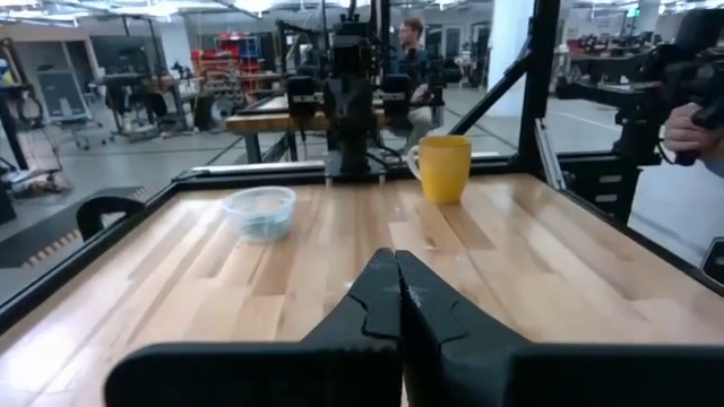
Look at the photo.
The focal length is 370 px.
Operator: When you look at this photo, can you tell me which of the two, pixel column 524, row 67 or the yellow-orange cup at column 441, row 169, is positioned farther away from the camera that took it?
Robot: pixel column 524, row 67
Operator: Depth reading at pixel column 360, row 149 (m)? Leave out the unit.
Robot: 0.74
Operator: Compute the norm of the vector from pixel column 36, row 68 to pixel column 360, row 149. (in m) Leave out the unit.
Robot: 4.96
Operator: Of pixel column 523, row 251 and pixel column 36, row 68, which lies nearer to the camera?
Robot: pixel column 523, row 251
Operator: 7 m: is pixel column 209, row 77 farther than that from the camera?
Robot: No.
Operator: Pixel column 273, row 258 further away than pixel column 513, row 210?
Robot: No.
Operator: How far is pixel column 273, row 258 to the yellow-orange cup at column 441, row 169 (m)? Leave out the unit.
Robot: 0.30
